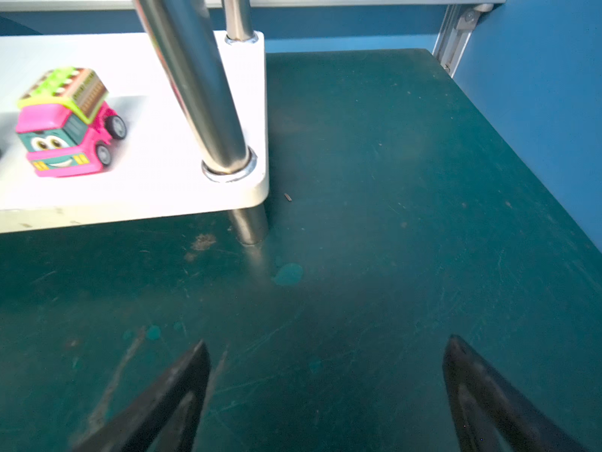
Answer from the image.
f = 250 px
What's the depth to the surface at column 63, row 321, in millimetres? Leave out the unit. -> 169
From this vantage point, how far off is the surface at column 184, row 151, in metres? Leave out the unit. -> 0.152
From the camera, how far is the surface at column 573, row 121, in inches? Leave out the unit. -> 8.2
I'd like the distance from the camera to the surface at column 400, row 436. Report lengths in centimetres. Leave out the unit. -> 13.1
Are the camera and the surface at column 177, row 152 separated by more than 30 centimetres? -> Nope
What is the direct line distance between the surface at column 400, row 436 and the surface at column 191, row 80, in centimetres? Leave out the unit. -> 18.3
